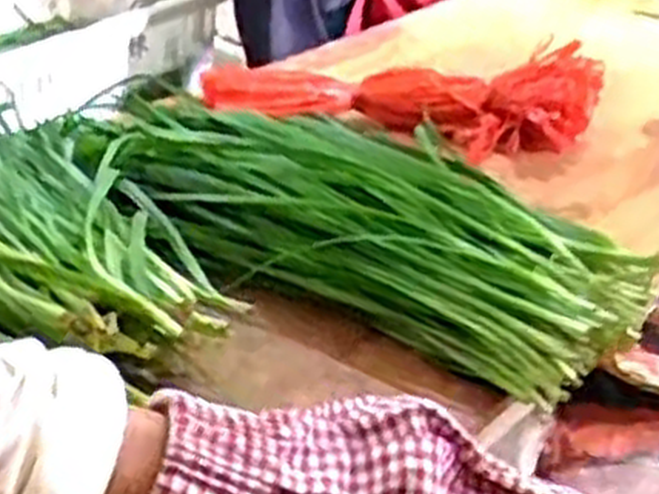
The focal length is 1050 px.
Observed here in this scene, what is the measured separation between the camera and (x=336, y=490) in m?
0.262

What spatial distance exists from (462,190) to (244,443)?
0.440 meters

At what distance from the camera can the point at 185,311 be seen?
578mm

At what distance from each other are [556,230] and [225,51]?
0.968m

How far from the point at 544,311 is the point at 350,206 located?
0.148m

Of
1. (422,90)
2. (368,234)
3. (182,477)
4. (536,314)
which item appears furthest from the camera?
(422,90)

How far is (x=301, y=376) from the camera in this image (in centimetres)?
61.5

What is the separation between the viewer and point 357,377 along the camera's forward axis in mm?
616

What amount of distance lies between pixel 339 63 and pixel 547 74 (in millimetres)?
270

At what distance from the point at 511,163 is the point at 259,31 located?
22.98 inches

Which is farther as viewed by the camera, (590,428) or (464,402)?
(590,428)

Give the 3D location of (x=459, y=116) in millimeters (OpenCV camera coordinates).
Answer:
(107, -108, 865)

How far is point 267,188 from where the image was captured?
69.7 centimetres

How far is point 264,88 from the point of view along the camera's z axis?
86.0cm

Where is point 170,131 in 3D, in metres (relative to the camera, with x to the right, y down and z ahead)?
(-0.122, -0.089, 0.806)

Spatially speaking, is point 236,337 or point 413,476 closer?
point 413,476

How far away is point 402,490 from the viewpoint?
0.862 ft

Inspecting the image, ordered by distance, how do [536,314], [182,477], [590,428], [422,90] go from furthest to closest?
[590,428], [422,90], [536,314], [182,477]

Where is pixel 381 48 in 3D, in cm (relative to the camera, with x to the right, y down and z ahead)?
(5.2, -20.1, 105.8)

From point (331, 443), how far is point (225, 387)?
33.1cm

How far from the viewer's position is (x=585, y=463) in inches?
39.92

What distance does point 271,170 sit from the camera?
0.709 meters
